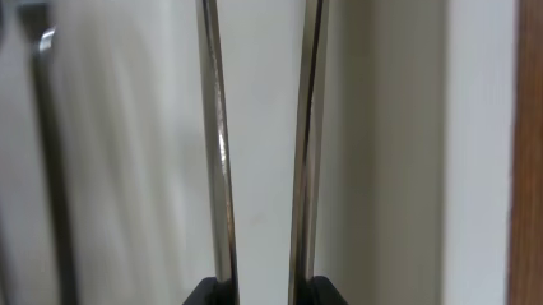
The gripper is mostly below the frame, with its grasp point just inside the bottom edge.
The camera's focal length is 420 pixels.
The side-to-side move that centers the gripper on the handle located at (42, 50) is 8.6cm left.
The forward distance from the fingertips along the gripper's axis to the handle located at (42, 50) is 8.7cm.
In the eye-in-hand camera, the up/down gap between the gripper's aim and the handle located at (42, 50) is 3.8cm up.
